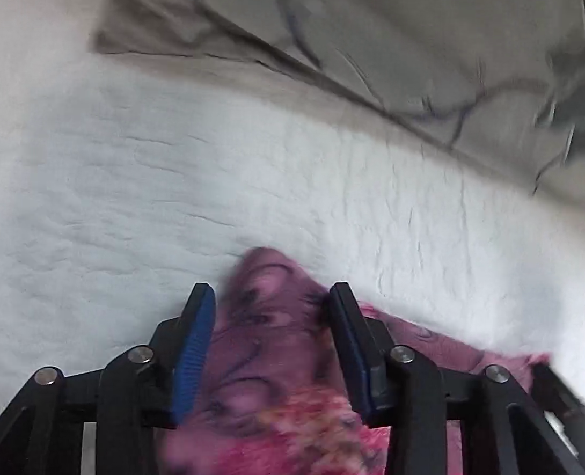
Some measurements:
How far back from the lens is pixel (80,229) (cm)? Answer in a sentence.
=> From the lens, pixel (80,229) is about 10.9 centimetres away.
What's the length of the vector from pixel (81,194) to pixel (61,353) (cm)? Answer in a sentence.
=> The direct distance between pixel (81,194) and pixel (61,353) works out to 6.4 centimetres.
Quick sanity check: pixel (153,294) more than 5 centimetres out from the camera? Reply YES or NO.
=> YES
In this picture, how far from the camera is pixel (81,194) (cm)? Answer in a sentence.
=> Along the camera's viewing axis, pixel (81,194) is 11.4 centimetres out.
